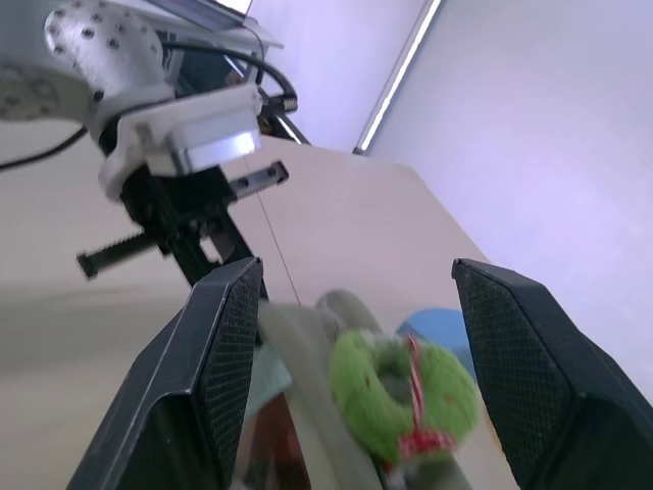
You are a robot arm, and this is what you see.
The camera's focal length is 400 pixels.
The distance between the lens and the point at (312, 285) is 18.4 in.
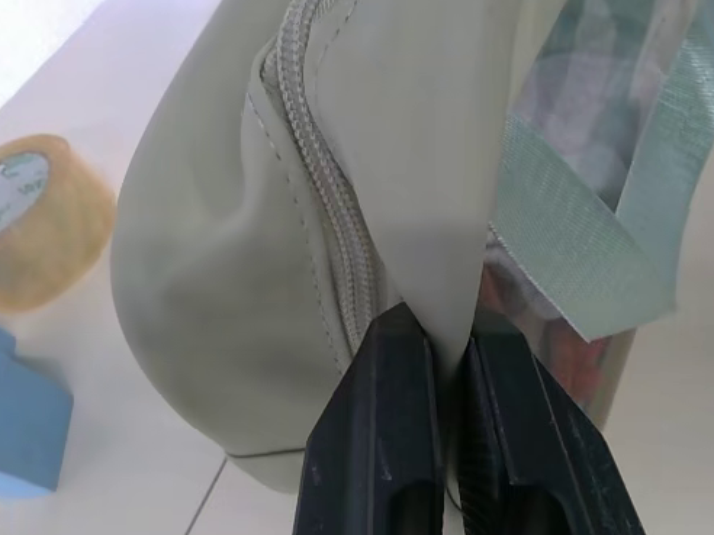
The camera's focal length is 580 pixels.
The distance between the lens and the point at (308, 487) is 2.4 in.
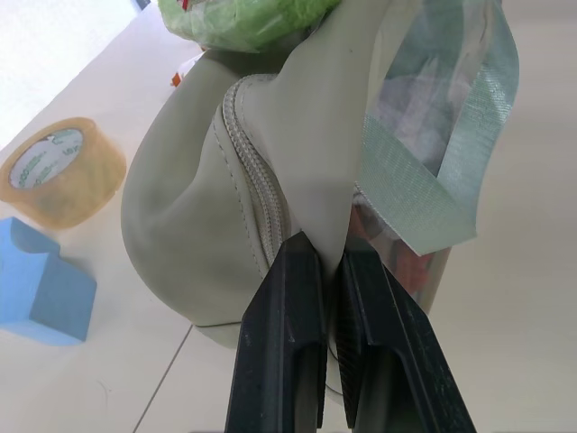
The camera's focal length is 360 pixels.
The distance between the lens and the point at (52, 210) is 12.0 in.
